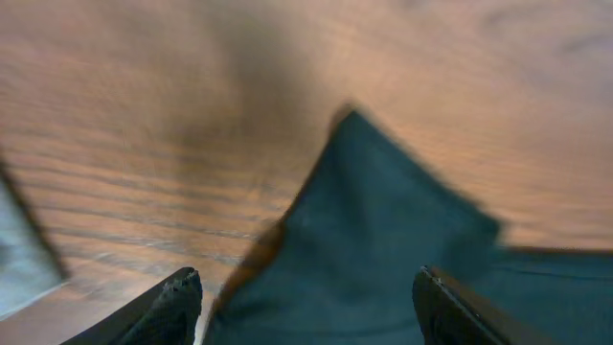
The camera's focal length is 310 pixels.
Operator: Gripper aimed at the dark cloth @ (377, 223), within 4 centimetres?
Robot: No
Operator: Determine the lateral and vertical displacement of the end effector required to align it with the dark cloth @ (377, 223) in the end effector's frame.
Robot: Right by 5.0 centimetres / down by 5.8 centimetres
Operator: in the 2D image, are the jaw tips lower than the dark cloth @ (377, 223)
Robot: Yes
